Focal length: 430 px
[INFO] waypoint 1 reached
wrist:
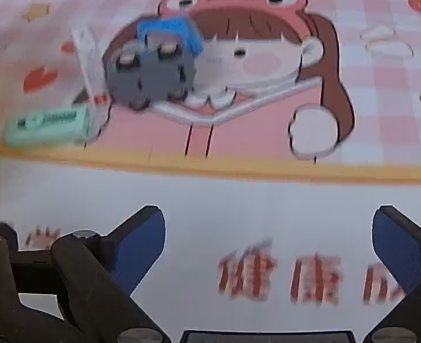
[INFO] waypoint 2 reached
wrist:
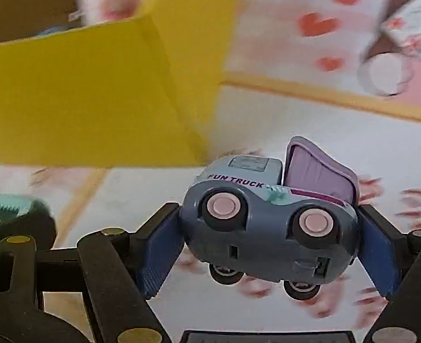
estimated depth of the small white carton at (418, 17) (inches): 11.0
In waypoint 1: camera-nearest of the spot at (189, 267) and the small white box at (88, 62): spot at (189, 267)
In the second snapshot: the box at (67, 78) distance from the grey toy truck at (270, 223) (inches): 6.3
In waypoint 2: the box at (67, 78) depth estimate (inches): 9.0
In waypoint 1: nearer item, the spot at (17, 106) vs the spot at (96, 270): spot at (96, 270)
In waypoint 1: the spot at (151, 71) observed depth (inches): 11.2
